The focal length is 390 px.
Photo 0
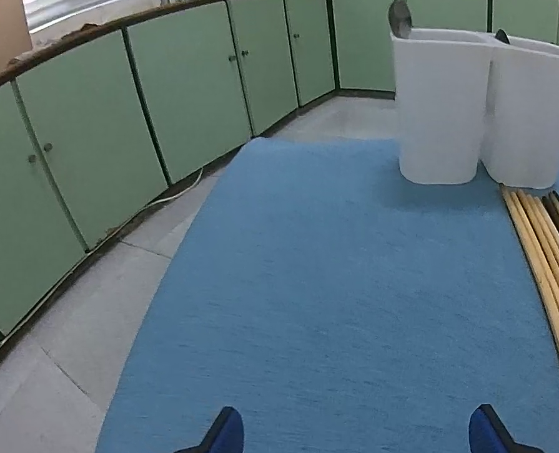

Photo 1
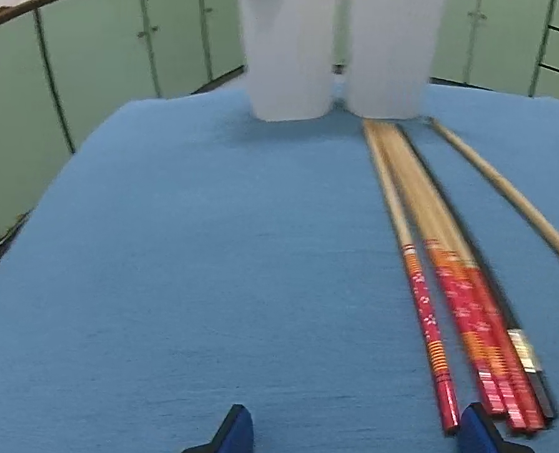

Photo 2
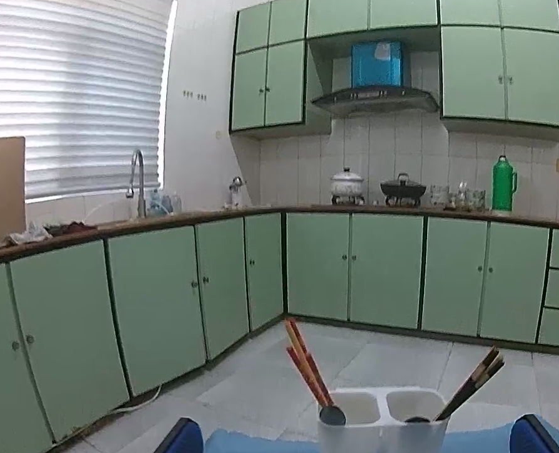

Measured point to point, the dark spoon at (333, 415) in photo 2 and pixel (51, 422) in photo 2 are 1278 millimetres apart.
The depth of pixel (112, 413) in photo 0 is 178 millimetres.
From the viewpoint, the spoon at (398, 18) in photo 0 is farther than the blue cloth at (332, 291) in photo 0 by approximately 40 millimetres.
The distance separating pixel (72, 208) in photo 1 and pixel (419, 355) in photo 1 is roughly 236 millimetres.
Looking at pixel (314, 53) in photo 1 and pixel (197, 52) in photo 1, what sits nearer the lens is pixel (314, 53) in photo 1.
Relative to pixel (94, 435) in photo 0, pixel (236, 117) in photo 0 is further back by 989 millimetres.
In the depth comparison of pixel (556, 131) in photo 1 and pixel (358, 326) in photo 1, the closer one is pixel (358, 326) in photo 1.
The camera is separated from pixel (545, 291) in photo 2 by 1709 millimetres.
